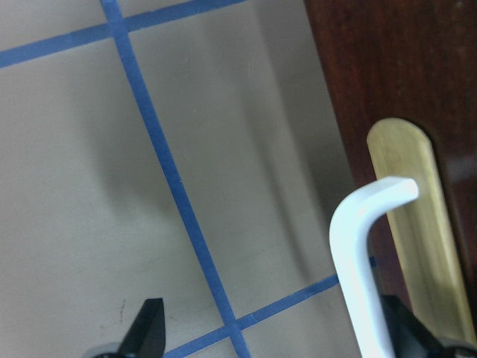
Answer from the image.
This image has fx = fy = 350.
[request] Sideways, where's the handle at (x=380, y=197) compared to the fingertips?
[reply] right by 1.6in
